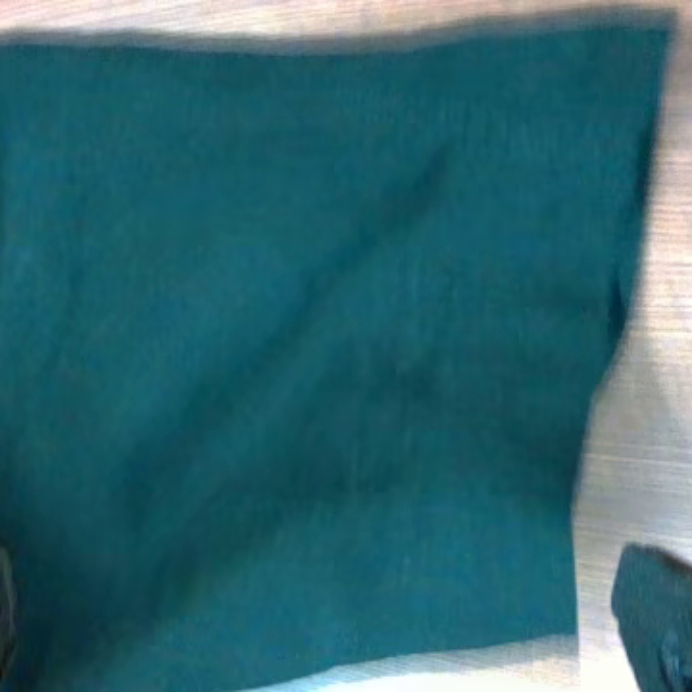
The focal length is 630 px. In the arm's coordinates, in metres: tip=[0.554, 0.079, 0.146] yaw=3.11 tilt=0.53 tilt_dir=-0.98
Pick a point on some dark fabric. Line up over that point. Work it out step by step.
Dark fabric: at (195, 296)
Spot straight below the gripper: (458, 435)
Gap right in the picture ≈ -0.117 m
Gap up in the picture ≈ 0.054 m
Picture right, in the arm's axes = (cos(yaw), sin(yaw)) = (cos(3.11), sin(3.11)) = (-1.000, 0.032)
Picture up, in the arm's axes = (-sin(yaw), cos(yaw)) = (-0.032, -1.000)
Move = gap right × picture right + gap up × picture up = -0.117 × (-1.000, 0.032) + 0.054 × (-0.032, -1.000) = (0.115, -0.058) m
New position = tip + move = (0.554, 0.079) + (0.115, -0.058) = (0.669, 0.021) m
Length of the move = √(0.115² + (-0.058)²) = 0.129 m
Lined up to begin with (within 0.02 m)? 0.129 ≥ 0.02, so no
